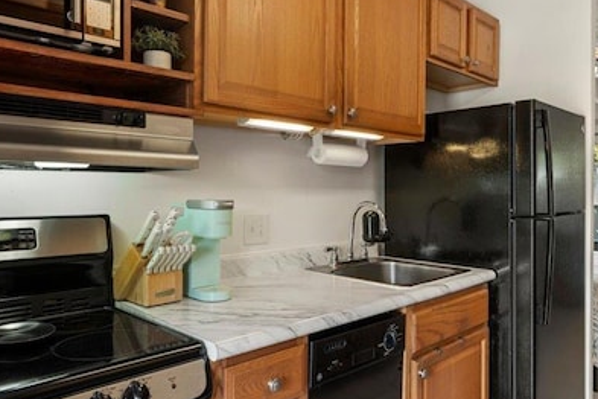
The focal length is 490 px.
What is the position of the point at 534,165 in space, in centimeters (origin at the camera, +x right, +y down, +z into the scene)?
(98, -14, 201)

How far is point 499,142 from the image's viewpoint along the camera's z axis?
2.08 meters

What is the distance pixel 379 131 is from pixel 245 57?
28.0 inches

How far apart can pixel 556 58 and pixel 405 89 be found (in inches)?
40.1

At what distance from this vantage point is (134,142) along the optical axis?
4.27 feet

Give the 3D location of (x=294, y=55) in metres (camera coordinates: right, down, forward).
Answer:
(-0.02, -0.50, 1.68)

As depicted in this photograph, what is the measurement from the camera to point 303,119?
1.74m

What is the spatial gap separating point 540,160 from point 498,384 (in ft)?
3.24

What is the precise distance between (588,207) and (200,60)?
2197mm

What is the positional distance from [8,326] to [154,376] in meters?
0.54

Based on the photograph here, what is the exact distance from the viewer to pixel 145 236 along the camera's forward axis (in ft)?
5.23

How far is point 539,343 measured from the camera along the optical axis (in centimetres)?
210

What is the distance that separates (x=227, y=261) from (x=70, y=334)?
750mm

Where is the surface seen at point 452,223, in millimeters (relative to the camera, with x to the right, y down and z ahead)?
(709, 107, 2245)

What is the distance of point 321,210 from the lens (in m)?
2.35

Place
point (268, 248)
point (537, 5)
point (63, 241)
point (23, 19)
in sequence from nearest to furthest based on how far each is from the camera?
point (23, 19) → point (63, 241) → point (268, 248) → point (537, 5)

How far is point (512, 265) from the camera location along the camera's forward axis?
81.7 inches

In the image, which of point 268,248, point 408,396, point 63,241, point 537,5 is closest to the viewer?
point 63,241

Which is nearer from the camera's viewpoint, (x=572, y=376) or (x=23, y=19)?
(x=23, y=19)

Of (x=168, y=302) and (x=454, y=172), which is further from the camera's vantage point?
(x=454, y=172)

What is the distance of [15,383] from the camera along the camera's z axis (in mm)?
910

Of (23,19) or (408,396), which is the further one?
(408,396)

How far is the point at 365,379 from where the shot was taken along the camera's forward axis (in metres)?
1.55
